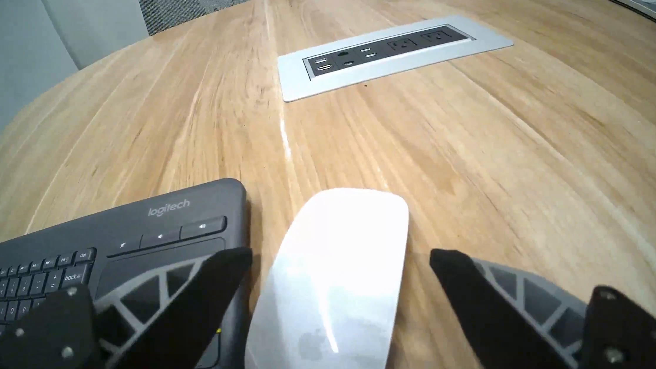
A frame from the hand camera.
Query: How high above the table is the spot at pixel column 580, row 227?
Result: 0.0 cm
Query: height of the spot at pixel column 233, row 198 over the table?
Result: 2.0 cm
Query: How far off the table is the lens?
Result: 13.0 cm
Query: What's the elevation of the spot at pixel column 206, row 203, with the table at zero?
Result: 2.0 cm
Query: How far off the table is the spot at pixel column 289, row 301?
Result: 1.7 cm
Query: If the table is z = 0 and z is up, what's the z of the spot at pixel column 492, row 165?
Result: 0.0 cm
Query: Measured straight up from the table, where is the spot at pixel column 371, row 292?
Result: 1.6 cm
